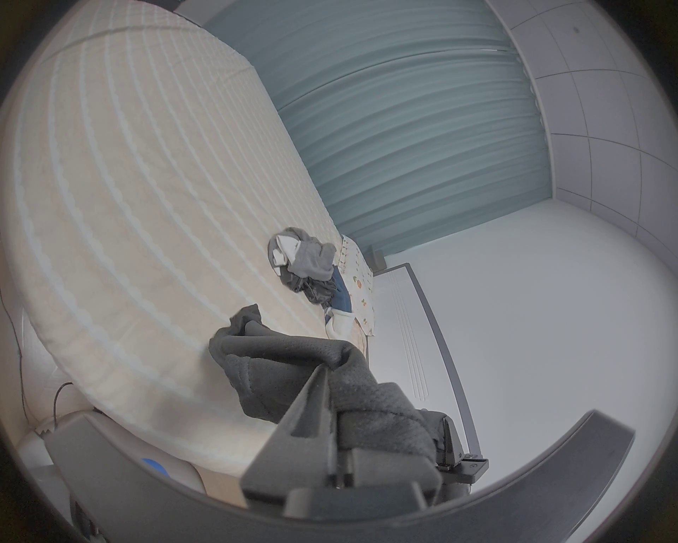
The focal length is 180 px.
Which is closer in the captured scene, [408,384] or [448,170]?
[408,384]

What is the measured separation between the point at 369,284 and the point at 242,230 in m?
1.11

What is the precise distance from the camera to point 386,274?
1561mm

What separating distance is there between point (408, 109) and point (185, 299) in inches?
73.37

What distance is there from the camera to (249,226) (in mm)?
467

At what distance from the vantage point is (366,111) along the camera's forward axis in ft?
3.96

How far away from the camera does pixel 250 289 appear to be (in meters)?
0.41

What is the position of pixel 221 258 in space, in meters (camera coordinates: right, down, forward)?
(-0.248, -0.028, 0.349)

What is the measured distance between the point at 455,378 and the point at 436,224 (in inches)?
57.53

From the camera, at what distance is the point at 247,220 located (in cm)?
46.1

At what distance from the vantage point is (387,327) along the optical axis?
1095 mm

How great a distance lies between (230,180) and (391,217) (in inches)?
59.83

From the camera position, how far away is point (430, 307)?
1.06m

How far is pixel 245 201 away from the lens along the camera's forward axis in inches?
18.70

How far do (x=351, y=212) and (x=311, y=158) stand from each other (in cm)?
61.1

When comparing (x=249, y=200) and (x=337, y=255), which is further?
(x=337, y=255)

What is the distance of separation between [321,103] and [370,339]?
1860 mm

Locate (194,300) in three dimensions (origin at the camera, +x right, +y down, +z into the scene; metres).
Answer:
(-0.250, 0.050, 0.265)

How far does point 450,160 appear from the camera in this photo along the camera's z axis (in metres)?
1.33

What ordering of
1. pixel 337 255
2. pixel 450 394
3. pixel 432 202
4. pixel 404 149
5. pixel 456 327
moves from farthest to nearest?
pixel 432 202 → pixel 404 149 → pixel 337 255 → pixel 456 327 → pixel 450 394

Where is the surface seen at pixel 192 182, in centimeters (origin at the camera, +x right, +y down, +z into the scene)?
(-31.8, -19.4, 30.8)

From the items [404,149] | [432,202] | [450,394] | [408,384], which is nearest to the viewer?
[450,394]
